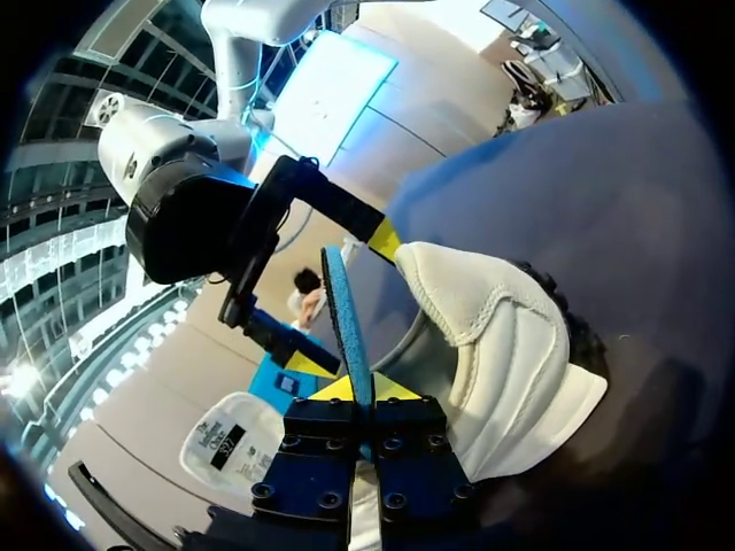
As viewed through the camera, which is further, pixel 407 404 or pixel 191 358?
pixel 191 358

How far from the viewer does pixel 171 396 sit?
53.10 inches

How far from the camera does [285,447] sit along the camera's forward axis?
0.213 ft

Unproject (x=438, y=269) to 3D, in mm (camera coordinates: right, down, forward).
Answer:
(27, -4, 88)

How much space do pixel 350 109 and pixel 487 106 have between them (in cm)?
143.7

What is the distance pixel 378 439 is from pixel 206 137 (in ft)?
0.792

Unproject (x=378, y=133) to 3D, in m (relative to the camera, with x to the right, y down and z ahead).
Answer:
(0.107, -1.249, 1.786)

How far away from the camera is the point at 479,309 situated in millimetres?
83

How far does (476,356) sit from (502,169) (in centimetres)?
30.8

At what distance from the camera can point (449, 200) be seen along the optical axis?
0.398m

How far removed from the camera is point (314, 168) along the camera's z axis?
0.449 feet

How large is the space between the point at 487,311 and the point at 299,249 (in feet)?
7.695

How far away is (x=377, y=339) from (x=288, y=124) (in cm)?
185.3

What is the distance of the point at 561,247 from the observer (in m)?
0.145

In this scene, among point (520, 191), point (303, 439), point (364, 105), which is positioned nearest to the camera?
point (303, 439)

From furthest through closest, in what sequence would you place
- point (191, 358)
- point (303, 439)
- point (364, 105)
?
point (191, 358) → point (364, 105) → point (303, 439)

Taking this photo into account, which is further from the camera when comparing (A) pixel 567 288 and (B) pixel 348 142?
(B) pixel 348 142

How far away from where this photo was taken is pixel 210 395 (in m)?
1.662

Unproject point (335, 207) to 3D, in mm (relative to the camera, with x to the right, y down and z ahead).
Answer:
(-18, -44, 139)

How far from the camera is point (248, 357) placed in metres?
2.255

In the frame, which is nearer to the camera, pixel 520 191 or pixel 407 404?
pixel 407 404

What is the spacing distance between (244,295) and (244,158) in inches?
8.23

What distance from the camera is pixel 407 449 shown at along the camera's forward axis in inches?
2.48
